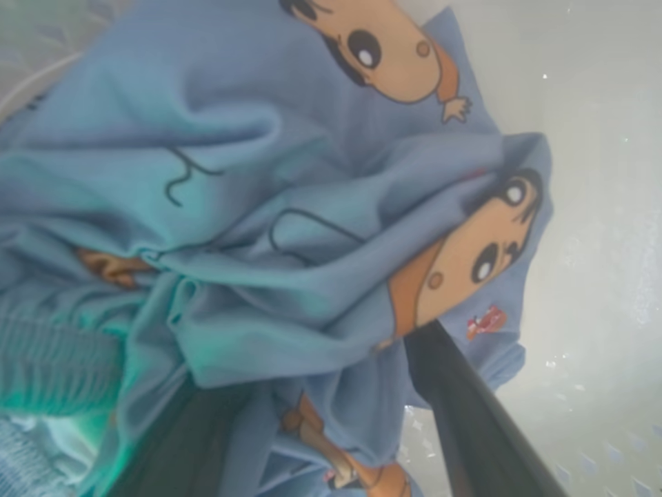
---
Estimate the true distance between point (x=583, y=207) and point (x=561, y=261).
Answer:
2.3 centimetres
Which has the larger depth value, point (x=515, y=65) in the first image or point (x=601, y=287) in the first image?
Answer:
point (x=601, y=287) in the first image
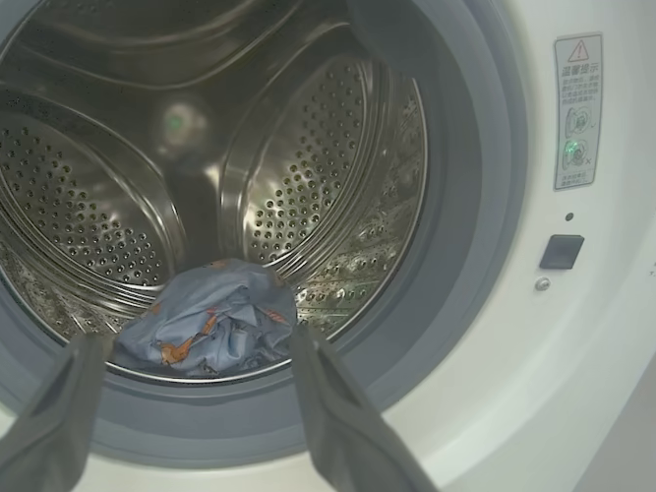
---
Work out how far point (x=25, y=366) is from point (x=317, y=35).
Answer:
47.3 centimetres
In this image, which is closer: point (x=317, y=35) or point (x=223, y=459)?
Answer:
point (x=223, y=459)
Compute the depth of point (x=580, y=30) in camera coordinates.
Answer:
27.4 centimetres
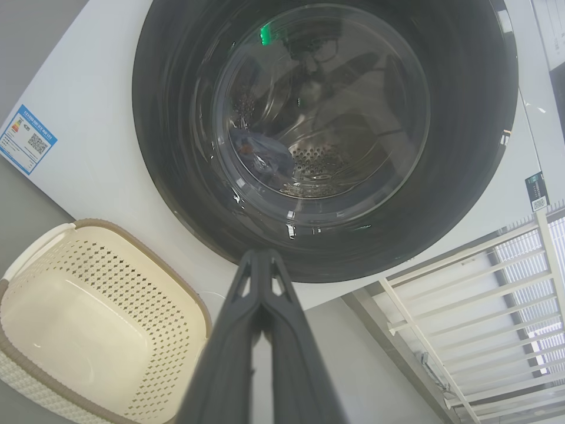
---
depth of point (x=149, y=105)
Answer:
37.3 centimetres
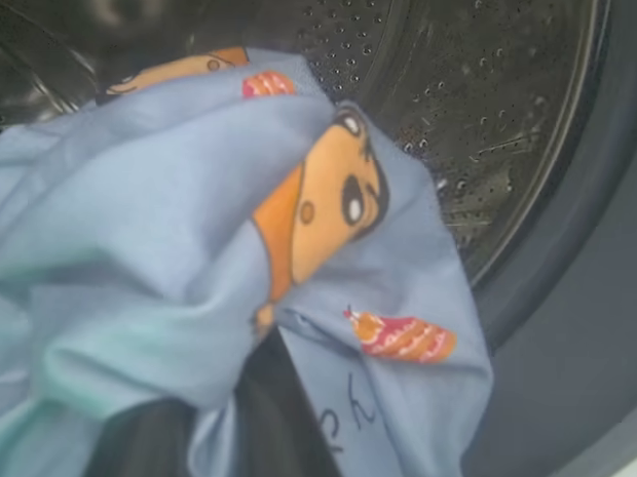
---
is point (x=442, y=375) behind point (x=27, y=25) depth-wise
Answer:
no
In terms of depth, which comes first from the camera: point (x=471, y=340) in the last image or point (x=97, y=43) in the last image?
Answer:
point (x=471, y=340) in the last image
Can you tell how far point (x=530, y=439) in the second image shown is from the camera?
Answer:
37.1 centimetres
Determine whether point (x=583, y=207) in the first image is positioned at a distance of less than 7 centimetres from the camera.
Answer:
no
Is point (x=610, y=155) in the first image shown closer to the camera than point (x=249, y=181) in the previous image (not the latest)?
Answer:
yes
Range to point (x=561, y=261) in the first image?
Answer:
12.9 centimetres
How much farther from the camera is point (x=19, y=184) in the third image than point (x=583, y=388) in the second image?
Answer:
11.2 centimetres
